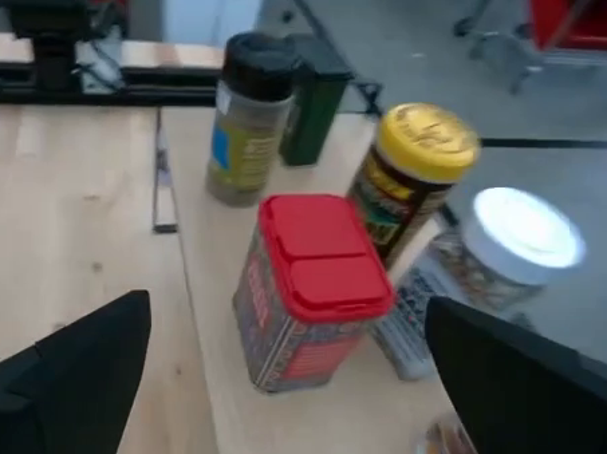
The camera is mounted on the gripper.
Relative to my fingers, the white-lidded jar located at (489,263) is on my right.
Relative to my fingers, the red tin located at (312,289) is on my right.
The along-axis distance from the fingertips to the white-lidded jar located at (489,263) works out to 2.6 inches.
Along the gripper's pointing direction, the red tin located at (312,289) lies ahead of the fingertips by 2.2 inches.
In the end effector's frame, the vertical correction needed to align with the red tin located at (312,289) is 0.9 inches down.
